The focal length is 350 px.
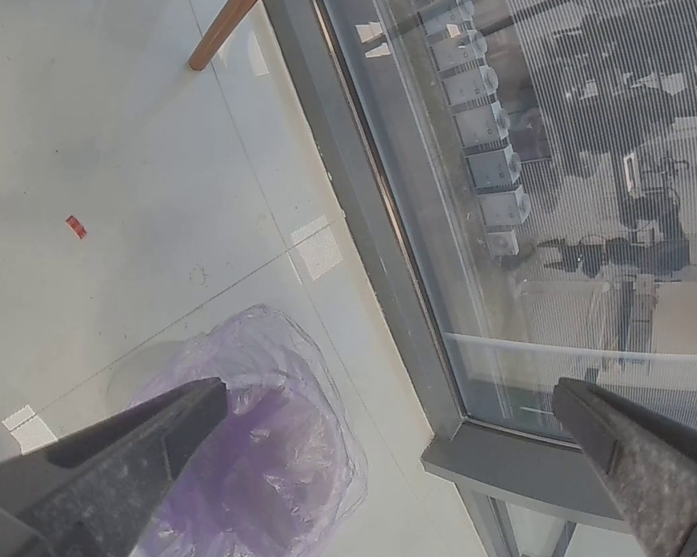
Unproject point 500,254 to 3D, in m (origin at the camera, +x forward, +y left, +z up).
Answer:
(0.592, -0.267, 0.036)

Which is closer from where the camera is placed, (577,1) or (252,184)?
(577,1)

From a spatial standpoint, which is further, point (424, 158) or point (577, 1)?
point (424, 158)

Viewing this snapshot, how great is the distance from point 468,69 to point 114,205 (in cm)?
53.0

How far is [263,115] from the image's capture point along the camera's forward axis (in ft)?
1.757

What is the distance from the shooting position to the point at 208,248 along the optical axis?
49.8cm

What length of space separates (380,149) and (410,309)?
330mm

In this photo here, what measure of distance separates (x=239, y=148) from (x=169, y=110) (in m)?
0.120

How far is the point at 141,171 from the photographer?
0.425 meters

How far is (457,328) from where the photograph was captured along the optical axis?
0.755 metres

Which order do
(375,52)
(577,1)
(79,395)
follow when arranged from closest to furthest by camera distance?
(577,1), (79,395), (375,52)

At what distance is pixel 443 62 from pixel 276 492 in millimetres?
602

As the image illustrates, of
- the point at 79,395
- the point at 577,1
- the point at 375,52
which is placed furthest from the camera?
the point at 375,52

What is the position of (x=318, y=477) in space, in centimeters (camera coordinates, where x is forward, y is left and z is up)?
(34.3, 3.2, -20.2)

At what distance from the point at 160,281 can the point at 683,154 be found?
709 mm

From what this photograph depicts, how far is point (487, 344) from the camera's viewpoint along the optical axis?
2.380ft

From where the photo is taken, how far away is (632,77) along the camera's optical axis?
30.9 cm

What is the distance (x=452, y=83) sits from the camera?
1.550 feet

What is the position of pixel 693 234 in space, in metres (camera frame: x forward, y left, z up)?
(0.356, -0.472, 0.040)

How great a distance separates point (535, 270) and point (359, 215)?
327 mm

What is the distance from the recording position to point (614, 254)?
0.454 metres

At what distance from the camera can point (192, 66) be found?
1.447 feet
